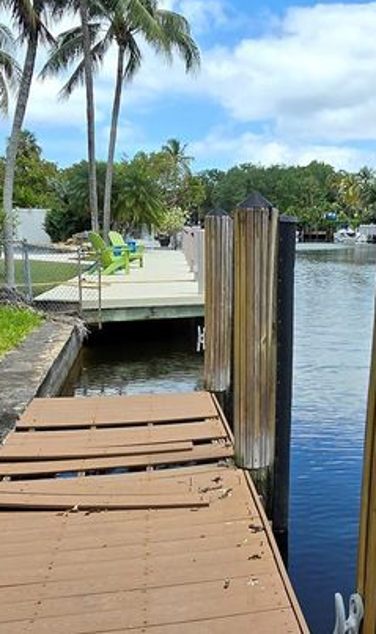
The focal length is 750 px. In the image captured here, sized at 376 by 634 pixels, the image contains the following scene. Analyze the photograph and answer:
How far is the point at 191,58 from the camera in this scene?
28172mm

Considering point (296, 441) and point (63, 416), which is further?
point (296, 441)

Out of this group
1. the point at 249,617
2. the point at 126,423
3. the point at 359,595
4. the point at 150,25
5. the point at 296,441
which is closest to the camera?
the point at 359,595

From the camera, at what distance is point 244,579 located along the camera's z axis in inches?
136

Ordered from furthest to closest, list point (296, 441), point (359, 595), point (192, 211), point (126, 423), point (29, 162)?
point (192, 211), point (29, 162), point (296, 441), point (126, 423), point (359, 595)

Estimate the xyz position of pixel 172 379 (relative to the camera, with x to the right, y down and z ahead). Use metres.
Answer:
(-0.23, 0.96, 11.48)

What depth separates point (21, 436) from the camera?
597 cm

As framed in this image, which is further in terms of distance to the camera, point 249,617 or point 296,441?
point 296,441

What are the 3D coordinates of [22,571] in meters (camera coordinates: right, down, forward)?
(-0.79, 1.23, 3.66)

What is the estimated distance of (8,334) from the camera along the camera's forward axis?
35.3 feet

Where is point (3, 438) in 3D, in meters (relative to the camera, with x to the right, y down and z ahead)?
(-1.40, 0.94, 5.92)

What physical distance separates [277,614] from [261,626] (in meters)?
0.12

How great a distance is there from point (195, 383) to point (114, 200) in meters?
33.4

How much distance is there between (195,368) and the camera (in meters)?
12.4

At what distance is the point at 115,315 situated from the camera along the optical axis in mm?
13131

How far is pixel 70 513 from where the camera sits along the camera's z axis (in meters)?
4.44

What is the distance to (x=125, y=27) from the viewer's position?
26601mm

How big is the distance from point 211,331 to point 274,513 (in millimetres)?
2479

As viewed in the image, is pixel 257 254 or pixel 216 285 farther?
pixel 216 285

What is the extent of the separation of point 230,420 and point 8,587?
358 cm

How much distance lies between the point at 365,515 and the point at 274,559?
183 cm

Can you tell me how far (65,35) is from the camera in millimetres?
27790

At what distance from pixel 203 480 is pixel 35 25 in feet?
36.8
